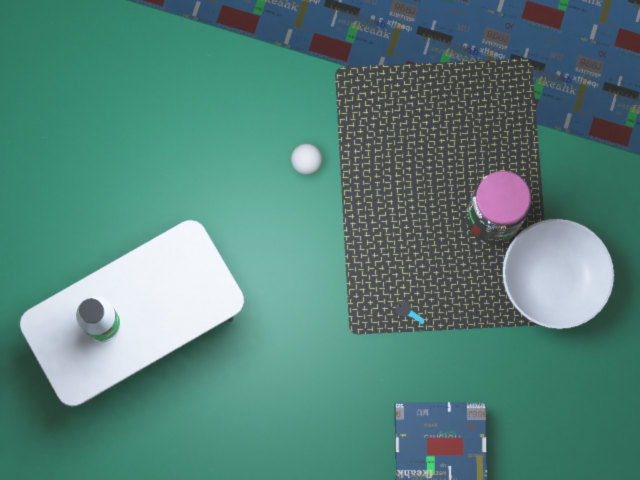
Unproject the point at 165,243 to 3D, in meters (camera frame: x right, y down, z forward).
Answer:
(-0.204, 0.005, 2.096)

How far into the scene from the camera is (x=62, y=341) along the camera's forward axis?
2.069 m

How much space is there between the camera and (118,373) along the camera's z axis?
206.2 cm

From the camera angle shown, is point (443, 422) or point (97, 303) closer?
point (97, 303)

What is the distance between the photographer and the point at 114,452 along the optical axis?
2.137 metres

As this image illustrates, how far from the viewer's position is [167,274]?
6.851 feet

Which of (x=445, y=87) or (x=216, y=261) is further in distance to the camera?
(x=445, y=87)

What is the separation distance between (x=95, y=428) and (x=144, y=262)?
241 millimetres

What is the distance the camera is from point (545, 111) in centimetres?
296.0

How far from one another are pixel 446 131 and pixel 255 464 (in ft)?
1.747

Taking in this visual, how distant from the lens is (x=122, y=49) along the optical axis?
2.250m

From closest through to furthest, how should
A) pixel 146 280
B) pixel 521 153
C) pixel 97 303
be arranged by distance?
pixel 97 303
pixel 146 280
pixel 521 153

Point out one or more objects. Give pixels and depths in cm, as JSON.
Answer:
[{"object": "jar", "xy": [498, 207], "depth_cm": 207.4}, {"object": "key", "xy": [407, 311], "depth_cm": 217.3}]

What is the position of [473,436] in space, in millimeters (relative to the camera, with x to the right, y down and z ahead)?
(204, 261, 2114)

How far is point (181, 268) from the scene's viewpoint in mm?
2090

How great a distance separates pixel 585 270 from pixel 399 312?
26.2 cm

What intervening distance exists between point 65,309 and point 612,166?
779 millimetres

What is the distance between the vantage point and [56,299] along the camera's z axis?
6.826ft
